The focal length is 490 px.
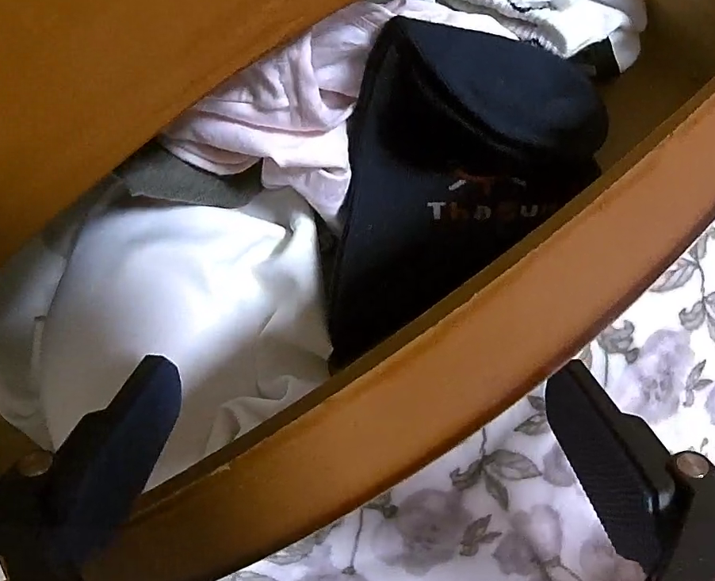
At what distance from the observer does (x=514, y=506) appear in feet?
0.650

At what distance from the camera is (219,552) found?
0.085 m

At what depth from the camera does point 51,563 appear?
4.9 centimetres

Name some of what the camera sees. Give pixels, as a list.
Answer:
- white garment [181,296]

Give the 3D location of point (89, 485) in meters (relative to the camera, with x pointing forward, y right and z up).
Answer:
(0.068, -0.044, -0.034)

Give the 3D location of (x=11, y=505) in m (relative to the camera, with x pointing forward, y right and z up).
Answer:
(0.056, -0.053, -0.036)

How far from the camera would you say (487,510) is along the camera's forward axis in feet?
0.653

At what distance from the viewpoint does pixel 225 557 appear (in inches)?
3.35

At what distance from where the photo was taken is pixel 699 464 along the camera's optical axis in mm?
64

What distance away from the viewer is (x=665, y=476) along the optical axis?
0.064 meters

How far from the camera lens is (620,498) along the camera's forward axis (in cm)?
7.1
